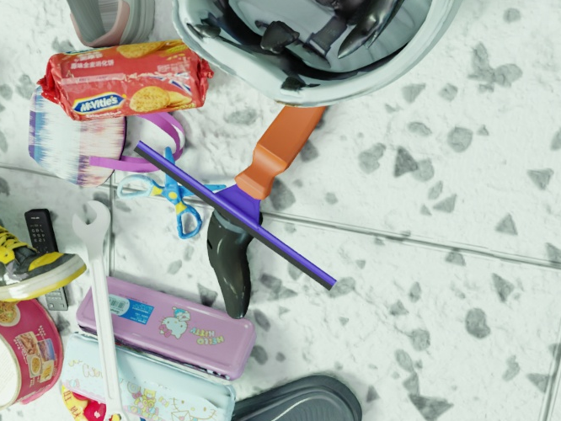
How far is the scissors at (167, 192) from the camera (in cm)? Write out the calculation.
Opposite edges: (138, 173), (186, 239)
Actual size across the view ≈ 9.1 cm
Size in pixels = √((186 − 138)² + (239 − 173)²) = 82 px
Focal length ≈ 770 px
Depth = focal length × actual size ÷ size in pixels = 770 × 9.1 ÷ 82 = 85.5 cm
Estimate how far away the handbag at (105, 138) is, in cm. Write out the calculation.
Opposite edges: (29, 119), (183, 150)
Actual size across the view ≈ 17.6 cm
Size in pixels = √((183 − 29)² + (150 − 119)²) = 157 px
Depth = focal length × actual size ÷ size in pixels = 770 × 17.6 ÷ 157 = 86.3 cm
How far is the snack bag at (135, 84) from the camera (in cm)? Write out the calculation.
Opposite edges: (40, 89), (212, 71)
Actual size across the view ≈ 17.8 cm
Size in pixels = √((212 − 40)² + (89 − 71)²) = 173 px
Depth = focal length × actual size ÷ size in pixels = 770 × 17.8 ÷ 173 = 79.2 cm
